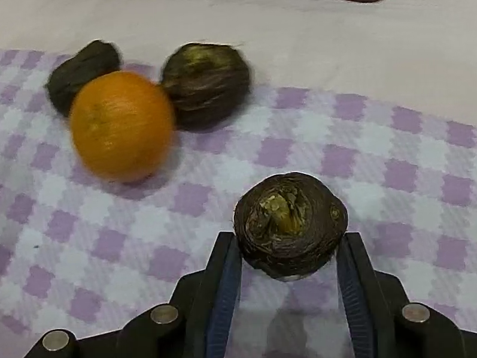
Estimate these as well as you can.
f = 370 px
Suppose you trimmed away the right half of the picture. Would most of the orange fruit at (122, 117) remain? Yes
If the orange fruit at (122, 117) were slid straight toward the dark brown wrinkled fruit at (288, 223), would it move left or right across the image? Right
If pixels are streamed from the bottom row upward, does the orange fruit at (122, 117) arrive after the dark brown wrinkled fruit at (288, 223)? Yes
